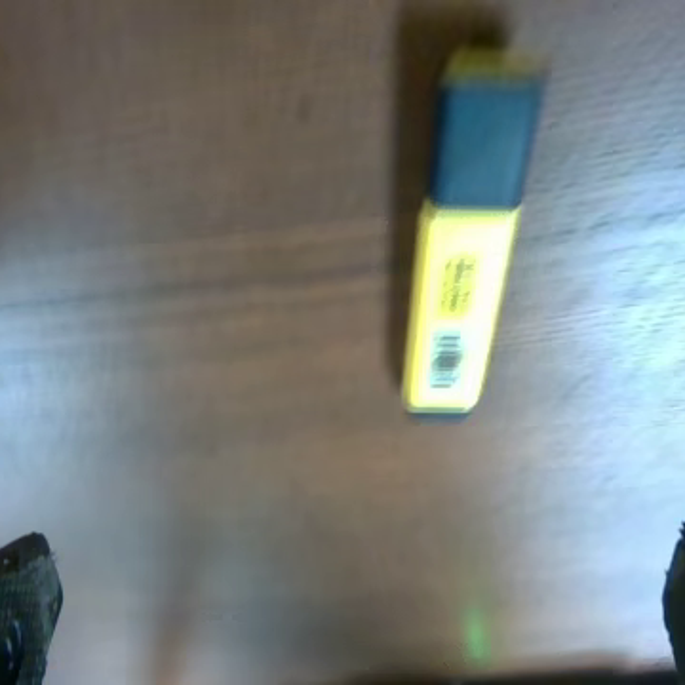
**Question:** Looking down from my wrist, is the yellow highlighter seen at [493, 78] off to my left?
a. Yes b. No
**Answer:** b

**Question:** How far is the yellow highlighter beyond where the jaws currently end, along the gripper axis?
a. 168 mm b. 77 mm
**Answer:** b

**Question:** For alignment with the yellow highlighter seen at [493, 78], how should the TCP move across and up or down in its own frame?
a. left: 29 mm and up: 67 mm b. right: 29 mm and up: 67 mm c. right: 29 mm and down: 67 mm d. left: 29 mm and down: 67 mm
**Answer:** b

